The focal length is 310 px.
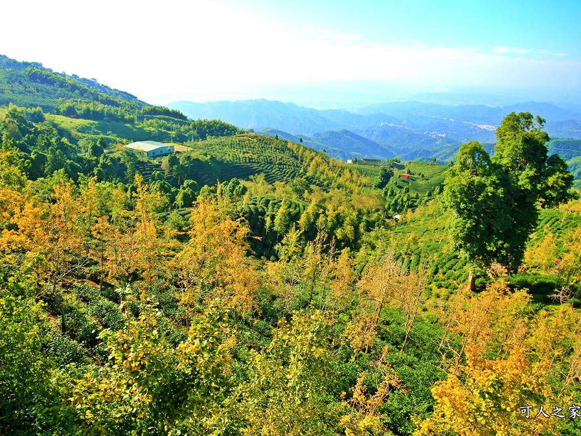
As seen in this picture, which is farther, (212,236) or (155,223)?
(155,223)

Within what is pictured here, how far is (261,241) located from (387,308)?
56.5ft

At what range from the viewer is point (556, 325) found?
48.2 ft

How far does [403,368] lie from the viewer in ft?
53.5

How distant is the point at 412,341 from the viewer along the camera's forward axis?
63.6 ft

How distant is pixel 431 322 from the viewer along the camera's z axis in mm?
22965

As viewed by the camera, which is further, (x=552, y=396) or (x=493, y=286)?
(x=493, y=286)

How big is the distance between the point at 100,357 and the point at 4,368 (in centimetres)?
783

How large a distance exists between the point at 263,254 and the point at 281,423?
29.3 metres

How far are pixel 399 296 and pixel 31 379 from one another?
697 inches

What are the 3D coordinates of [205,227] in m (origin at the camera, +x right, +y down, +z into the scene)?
(-5.52, 0.59, 19.99)

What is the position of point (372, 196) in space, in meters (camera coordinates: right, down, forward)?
(17.57, -4.61, 68.93)

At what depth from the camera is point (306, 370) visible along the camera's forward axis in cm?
778

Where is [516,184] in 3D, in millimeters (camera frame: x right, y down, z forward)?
(14788, -2161, 21305)

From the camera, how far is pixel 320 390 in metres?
8.11

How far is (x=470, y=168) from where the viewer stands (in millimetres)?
22060

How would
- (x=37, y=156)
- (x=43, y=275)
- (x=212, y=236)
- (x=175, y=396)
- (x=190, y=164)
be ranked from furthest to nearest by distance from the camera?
(x=190, y=164) > (x=37, y=156) > (x=212, y=236) > (x=43, y=275) > (x=175, y=396)

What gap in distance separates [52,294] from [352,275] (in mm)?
18282

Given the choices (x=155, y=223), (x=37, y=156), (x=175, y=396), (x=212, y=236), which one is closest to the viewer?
(x=175, y=396)

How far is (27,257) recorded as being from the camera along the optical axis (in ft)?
34.2

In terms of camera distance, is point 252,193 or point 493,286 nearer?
point 493,286

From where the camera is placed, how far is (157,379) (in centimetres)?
532

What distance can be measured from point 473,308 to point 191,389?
1382 centimetres
